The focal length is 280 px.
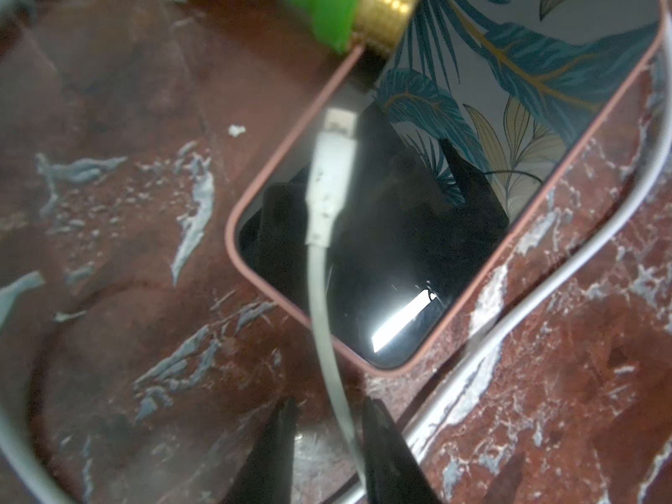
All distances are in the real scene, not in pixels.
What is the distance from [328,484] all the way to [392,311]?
0.067 metres

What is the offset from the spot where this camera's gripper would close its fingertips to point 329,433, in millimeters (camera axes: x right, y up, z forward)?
(0, -11, 7)

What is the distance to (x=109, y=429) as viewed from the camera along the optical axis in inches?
3.50

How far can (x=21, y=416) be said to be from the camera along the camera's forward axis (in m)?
0.084

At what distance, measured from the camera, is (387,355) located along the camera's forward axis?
93 millimetres

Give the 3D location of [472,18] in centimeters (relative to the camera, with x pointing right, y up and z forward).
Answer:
(4.2, 6.7, 8.8)

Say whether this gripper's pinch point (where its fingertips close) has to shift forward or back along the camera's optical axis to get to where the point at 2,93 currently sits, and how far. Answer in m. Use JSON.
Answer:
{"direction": "back", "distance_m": 0.020}

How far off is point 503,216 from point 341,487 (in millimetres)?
108

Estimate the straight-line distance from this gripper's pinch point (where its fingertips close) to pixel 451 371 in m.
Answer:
0.049

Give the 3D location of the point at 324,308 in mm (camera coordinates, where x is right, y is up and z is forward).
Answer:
(-4, -16, 84)

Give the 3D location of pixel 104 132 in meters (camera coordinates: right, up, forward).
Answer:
(-0.068, 0.033, 0.081)

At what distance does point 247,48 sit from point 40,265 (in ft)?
0.285

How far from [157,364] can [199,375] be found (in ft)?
0.044

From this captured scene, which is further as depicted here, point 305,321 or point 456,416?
point 456,416

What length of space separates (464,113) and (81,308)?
0.132 m

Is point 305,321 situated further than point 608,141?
No

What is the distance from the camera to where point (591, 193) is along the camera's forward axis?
112 mm

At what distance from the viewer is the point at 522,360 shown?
0.114 m

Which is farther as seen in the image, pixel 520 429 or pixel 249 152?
pixel 520 429

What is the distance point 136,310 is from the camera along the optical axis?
8.7cm

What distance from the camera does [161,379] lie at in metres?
0.090

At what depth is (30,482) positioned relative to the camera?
0.278 feet

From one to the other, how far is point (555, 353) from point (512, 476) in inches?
2.01

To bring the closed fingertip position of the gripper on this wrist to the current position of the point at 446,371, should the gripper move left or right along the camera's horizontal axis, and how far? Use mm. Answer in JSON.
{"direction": "right", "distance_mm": 44}

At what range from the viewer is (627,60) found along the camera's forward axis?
0.318 ft
